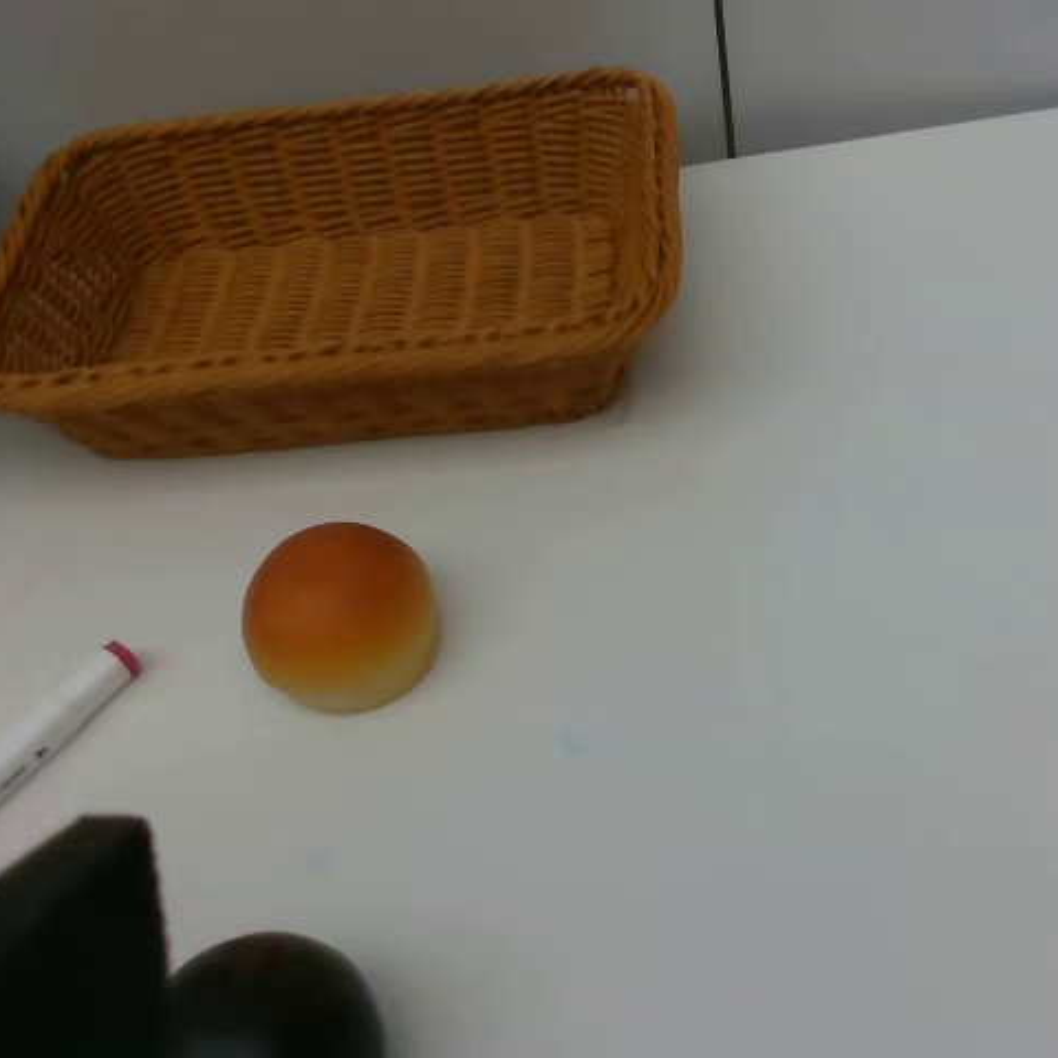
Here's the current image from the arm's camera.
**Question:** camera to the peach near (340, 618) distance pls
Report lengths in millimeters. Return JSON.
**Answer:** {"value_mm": 436}

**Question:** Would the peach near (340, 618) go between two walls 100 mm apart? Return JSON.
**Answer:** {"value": true}

